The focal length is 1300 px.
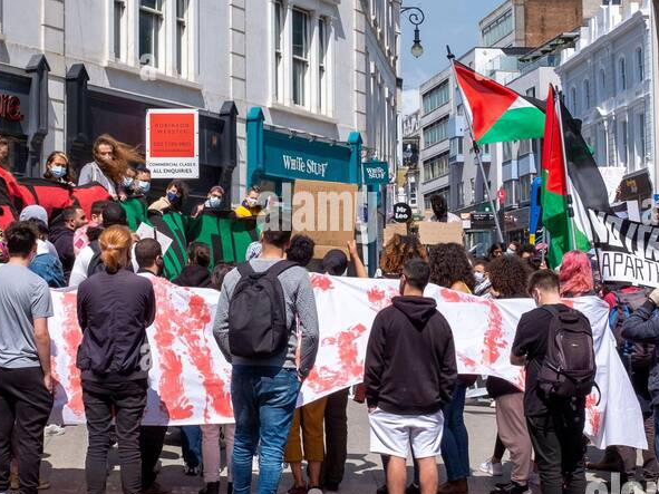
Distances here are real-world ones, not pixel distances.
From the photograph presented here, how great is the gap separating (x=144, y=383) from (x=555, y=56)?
67.9m

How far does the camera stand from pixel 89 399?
8.51 m

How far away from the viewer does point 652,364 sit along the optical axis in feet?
31.1

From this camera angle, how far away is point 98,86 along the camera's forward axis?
2304cm

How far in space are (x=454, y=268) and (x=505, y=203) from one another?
6868 cm

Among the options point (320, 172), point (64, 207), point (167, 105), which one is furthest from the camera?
point (320, 172)

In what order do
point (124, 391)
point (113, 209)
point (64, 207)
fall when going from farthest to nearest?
point (64, 207) → point (113, 209) → point (124, 391)

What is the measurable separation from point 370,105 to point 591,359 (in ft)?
96.2

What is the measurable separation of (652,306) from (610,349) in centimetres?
55

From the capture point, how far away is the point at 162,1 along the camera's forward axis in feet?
83.3

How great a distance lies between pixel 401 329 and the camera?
8.90 m

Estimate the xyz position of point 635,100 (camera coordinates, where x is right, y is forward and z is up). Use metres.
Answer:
(13.85, 59.27, 6.62)

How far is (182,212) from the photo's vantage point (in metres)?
15.2

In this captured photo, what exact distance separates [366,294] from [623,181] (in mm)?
44919

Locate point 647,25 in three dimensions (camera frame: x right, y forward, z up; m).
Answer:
(14.07, 57.92, 9.82)

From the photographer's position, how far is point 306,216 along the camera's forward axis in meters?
17.3

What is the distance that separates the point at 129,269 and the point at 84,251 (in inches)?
99.9

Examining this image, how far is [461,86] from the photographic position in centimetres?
1545

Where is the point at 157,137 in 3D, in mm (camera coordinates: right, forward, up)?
(-2619, 19845, 1665)

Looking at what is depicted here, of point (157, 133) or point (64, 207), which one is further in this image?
point (157, 133)

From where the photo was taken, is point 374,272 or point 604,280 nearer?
point 604,280

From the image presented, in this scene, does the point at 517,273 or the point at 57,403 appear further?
the point at 517,273

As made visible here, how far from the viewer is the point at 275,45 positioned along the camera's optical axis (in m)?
29.4
